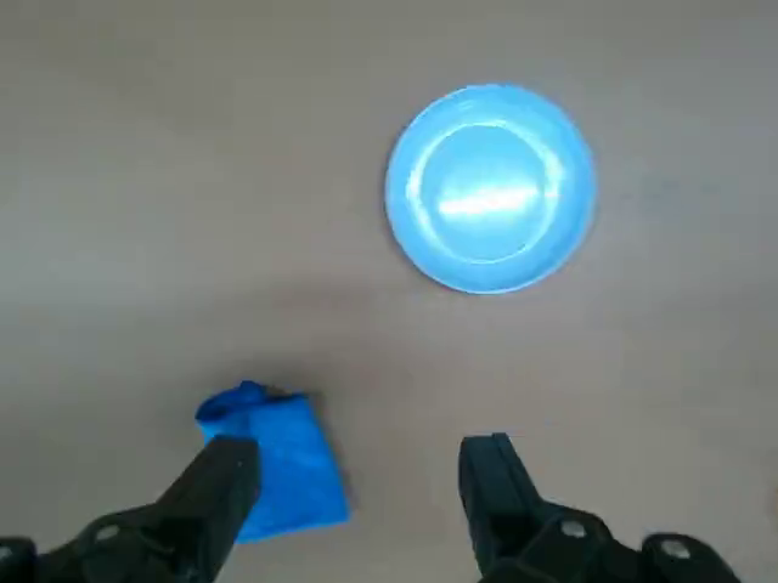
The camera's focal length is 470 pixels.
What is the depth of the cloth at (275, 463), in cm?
49.7
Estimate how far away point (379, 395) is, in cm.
49.6
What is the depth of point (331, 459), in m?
0.491
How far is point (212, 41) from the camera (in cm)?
46.1
